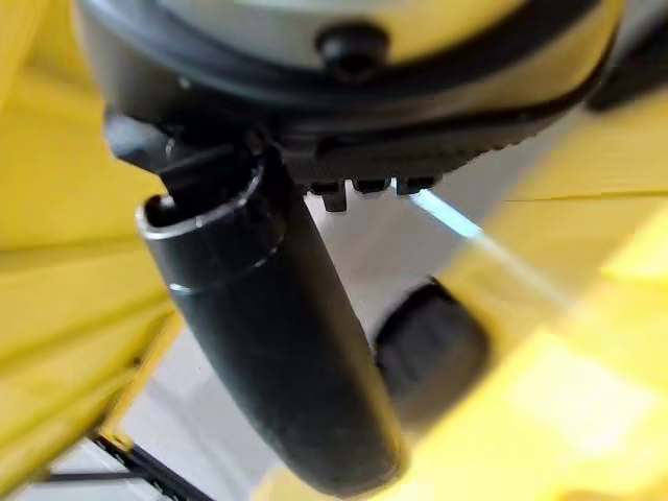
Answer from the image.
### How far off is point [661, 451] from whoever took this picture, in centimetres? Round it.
Roughly 15 cm.

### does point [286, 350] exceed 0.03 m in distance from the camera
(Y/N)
Y.

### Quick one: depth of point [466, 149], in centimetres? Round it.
It's roughly 6 cm from the lens.

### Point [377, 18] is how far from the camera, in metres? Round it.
Roughly 0.05 m.

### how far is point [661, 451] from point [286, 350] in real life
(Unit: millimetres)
Somewhere around 206 mm.

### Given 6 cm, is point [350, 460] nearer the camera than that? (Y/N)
N.

